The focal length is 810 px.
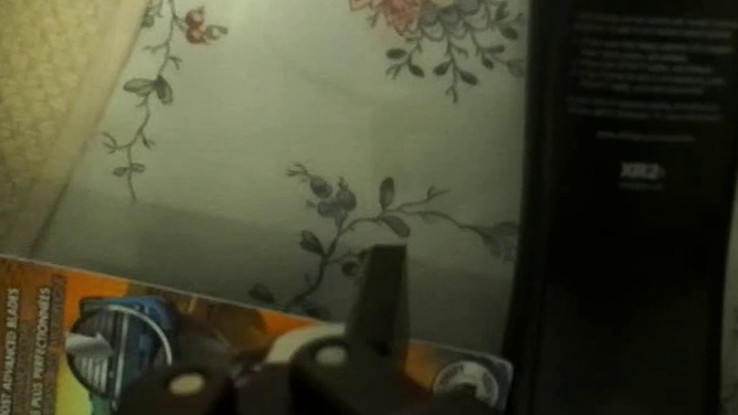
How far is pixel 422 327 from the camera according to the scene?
20.3 centimetres

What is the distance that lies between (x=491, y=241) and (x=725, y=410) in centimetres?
7.1

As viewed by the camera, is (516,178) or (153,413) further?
(516,178)

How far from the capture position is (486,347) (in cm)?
20.1

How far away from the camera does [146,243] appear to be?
21.0 cm

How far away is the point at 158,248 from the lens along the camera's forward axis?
21.0 centimetres

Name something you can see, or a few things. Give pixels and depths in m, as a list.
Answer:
- orange-and-black blade pack [56, 390]: 0.194 m
- long black remote [636, 80]: 0.146 m

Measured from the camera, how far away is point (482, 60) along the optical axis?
17.9 cm

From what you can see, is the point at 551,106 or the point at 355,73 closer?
the point at 551,106

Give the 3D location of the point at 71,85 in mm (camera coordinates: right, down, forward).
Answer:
(-68, -29, 198)

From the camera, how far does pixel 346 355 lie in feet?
0.382

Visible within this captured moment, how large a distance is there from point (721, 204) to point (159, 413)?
4.36 inches

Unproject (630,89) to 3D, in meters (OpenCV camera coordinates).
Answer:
(0.049, -0.022, 0.147)

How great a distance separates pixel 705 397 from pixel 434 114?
87mm

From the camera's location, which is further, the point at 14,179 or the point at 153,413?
the point at 14,179

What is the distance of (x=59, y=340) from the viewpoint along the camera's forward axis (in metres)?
0.190

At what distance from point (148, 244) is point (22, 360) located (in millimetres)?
37

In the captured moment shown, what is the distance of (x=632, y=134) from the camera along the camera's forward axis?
150 millimetres
